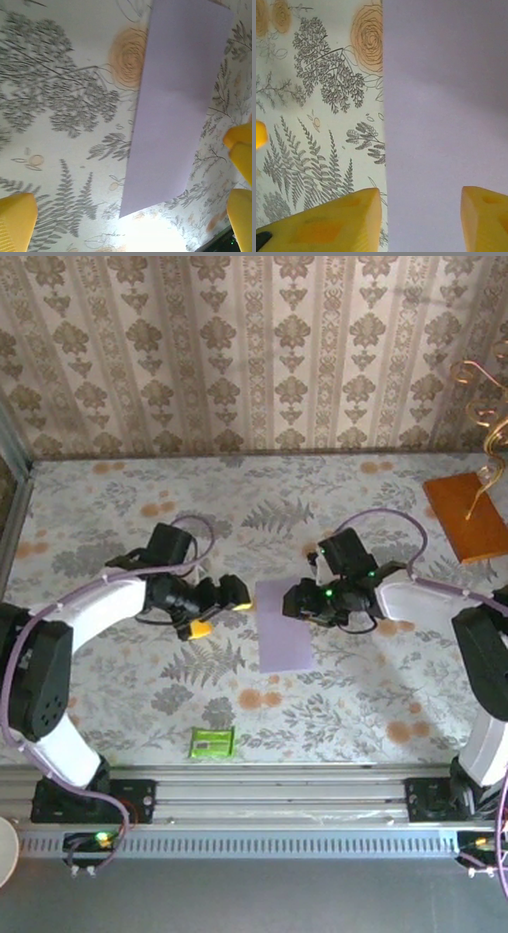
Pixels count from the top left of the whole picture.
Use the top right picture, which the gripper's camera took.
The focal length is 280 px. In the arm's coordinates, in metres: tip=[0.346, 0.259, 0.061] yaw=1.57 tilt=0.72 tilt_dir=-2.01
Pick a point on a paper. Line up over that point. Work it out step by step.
Paper: pixel (479, 82)
Where the gripper would land: (482, 157)
Offset right in the picture ~ -0.002 m
Offset up in the picture ~ 0.036 m
Picture right, in the arm's axes = (cos(yaw), sin(yaw)) = (cos(1.57), sin(1.57)) = (0.001, 1.000)
Picture up, in the arm's axes = (-sin(yaw), cos(yaw)) = (-1.000, 0.001)
Move = offset right * picture right + offset up * picture up = -0.002 * (0.001, 1.000) + 0.036 * (-1.000, 0.001) = (-0.036, -0.002) m
New position = tip + move = (0.346, 0.259) + (-0.036, -0.002) = (0.310, 0.257) m
Length of the move = sqrt((-0.036)**2 + (-0.002)**2) = 0.036 m
Lined up already (within 0.02 m)? 0.036 >= 0.02, so no
